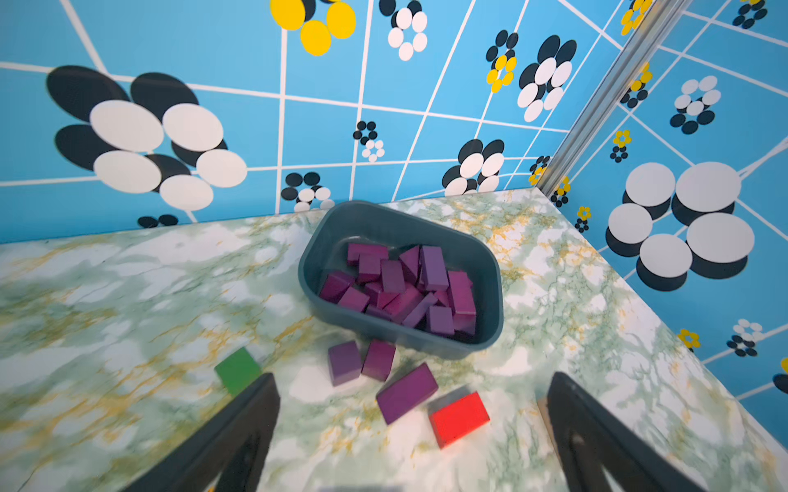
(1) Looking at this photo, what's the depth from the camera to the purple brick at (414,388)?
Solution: 30.0 centimeters.
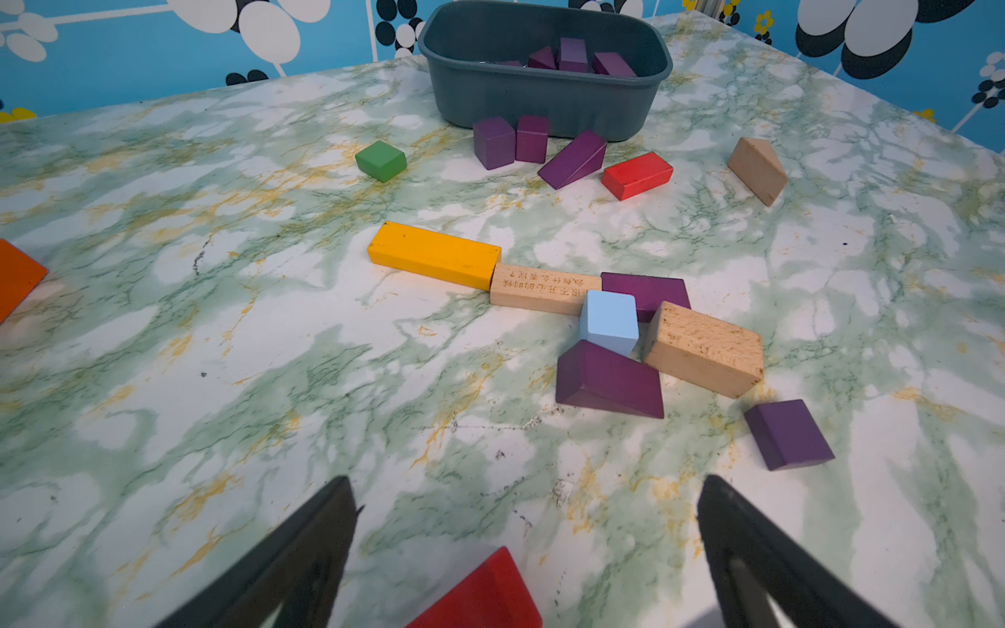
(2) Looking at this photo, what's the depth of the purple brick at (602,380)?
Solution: 19.7 centimeters.
